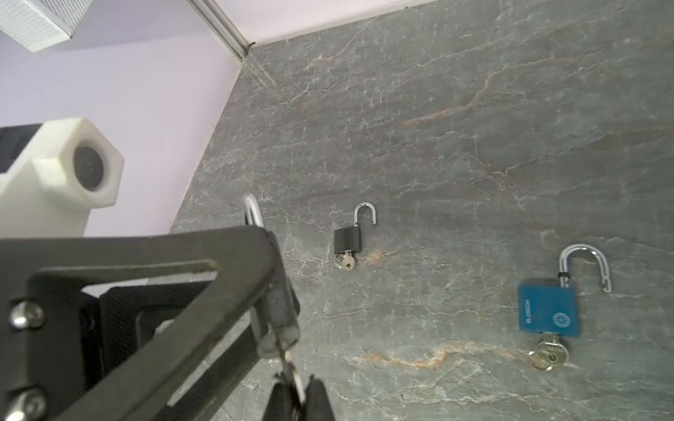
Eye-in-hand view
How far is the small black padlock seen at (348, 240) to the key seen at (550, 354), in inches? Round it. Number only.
8
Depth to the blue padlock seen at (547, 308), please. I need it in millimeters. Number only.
285
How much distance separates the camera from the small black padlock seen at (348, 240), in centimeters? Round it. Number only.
39
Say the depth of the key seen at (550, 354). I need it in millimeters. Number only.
279
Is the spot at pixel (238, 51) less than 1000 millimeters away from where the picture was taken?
yep
